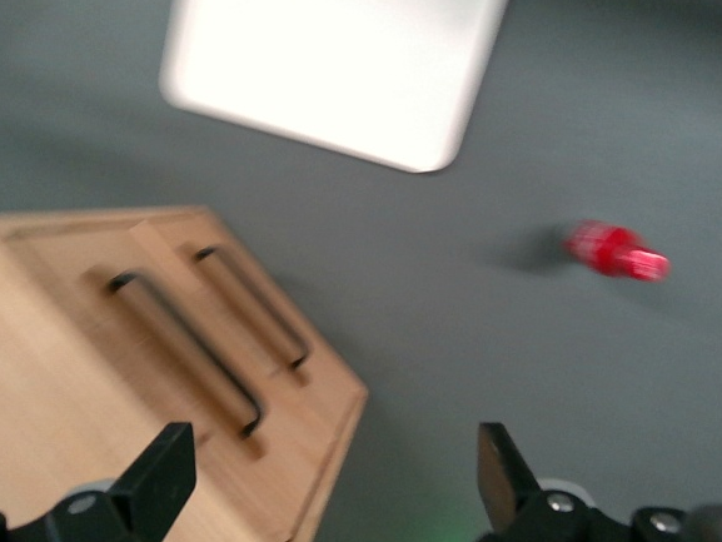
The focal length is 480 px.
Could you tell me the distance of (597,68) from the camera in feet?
1.803

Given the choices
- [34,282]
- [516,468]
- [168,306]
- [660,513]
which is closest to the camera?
[660,513]

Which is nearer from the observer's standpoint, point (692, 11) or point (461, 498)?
point (692, 11)

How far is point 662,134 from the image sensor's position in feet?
1.806

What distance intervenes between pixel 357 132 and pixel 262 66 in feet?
0.489

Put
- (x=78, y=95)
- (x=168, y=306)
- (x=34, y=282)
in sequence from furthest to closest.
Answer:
(x=78, y=95), (x=168, y=306), (x=34, y=282)

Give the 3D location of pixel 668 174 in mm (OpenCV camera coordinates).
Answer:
(359, -113, 557)

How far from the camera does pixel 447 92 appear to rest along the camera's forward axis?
58.0 centimetres

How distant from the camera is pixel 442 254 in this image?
0.617 m

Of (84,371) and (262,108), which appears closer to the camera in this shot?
(84,371)

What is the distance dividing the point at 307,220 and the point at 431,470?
38.3 centimetres

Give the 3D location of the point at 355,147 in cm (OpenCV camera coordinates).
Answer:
(-0.7, -15.7, 61.0)

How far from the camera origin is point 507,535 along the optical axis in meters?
0.082

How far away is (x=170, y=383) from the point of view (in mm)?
374

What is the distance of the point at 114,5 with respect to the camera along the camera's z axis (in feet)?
2.063

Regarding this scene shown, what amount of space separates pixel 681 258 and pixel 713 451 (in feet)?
0.827

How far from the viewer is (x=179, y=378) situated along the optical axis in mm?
383

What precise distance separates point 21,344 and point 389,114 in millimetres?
451

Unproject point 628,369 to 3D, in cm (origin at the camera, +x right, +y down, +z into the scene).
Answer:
(33.6, 12.4, 60.3)

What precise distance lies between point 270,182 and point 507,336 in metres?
0.368

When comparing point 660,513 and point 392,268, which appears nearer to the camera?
point 660,513

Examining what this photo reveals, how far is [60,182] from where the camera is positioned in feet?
2.254

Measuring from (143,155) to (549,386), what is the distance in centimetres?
62.7
